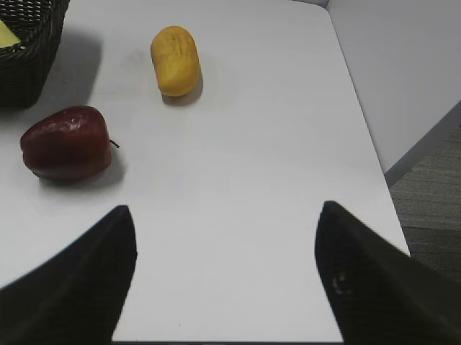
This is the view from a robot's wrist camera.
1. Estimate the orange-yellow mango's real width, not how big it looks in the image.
About 6.4 cm
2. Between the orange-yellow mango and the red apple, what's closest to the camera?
The red apple
